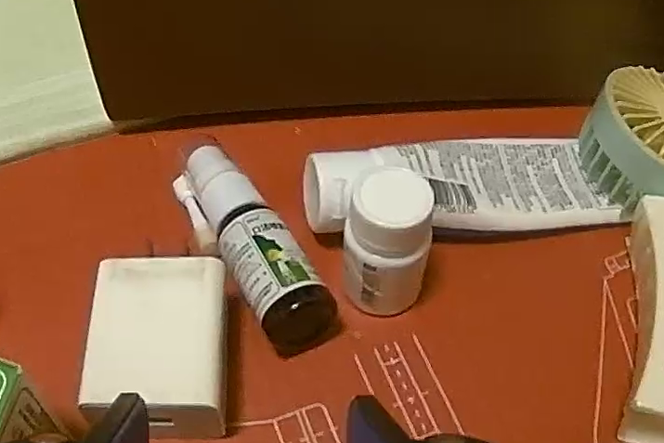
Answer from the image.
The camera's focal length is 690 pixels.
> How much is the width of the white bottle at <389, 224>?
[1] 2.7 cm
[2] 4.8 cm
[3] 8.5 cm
1
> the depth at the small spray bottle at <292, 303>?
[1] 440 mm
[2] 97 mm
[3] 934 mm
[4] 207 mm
4
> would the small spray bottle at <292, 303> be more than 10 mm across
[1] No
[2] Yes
2
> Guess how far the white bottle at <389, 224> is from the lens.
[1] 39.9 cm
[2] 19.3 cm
2
